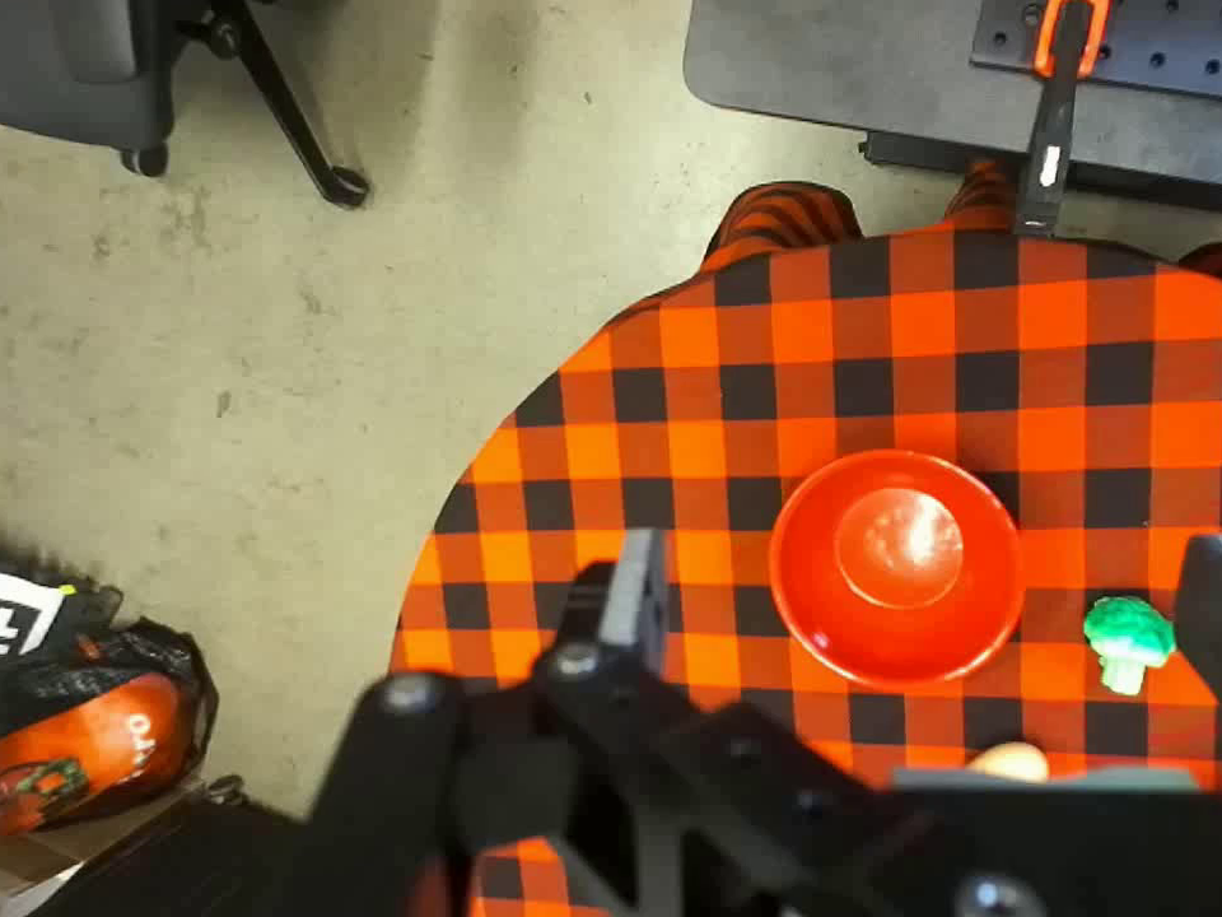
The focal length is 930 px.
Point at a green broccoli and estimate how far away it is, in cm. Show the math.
Position in the image: (1128, 628)
Edges: (1089, 610), (1150, 665)
Span in the image = √((1150 - 1089)² + (665 - 610)²) = 82 px
Physical span ≈ 5.1 cm
Depth = focal length × physical span / span in the image = 930 × 5.1 / 82 = 57.8 cm
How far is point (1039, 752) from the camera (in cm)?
64.3
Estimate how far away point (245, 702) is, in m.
1.984
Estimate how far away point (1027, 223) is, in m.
0.541
